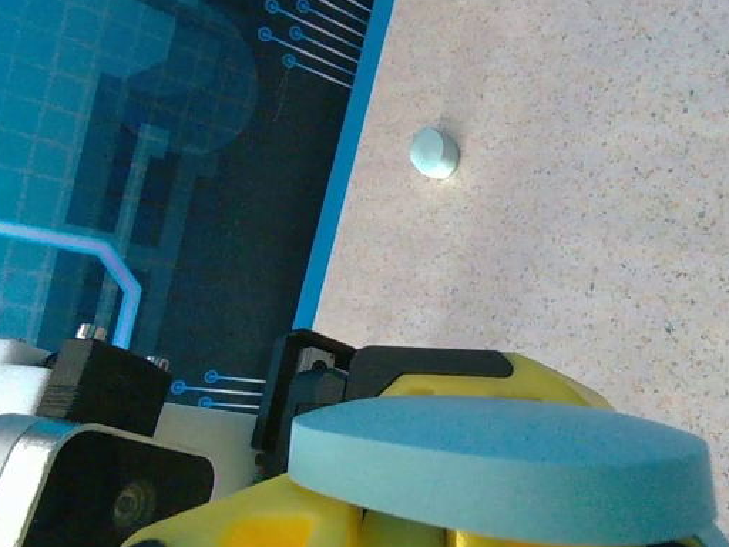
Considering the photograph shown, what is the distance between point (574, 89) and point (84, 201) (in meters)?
0.533

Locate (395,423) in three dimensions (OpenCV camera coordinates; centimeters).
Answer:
(0.4, 2.0, 7.5)

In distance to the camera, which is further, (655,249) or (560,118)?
(560,118)

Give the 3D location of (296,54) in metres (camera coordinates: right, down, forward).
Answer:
(-0.089, -0.290, 0.744)

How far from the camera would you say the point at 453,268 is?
51.4 cm

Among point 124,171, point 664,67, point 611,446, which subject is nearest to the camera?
point 611,446

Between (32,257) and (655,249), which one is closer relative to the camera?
(655,249)

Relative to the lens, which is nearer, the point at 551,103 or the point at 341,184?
the point at 551,103

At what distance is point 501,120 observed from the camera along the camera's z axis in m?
0.499

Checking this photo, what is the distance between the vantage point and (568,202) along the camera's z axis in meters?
0.417

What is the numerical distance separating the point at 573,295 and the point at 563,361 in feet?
0.157

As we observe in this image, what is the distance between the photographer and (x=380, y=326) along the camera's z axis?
59.4 centimetres

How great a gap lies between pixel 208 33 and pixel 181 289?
0.317 m

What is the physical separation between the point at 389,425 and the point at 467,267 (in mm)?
434

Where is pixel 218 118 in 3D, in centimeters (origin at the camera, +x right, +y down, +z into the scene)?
(-18.2, -19.3, 70.6)

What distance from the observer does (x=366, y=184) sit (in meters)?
0.681

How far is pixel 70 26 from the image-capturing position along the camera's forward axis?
2.017 feet

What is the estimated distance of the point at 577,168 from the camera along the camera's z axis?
41.7cm

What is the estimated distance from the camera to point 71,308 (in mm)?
656

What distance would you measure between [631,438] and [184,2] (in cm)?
73.3

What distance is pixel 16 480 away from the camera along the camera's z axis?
0.286 ft

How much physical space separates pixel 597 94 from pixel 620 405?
23.1 centimetres

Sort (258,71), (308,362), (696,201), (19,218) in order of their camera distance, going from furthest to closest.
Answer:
(258,71)
(19,218)
(696,201)
(308,362)
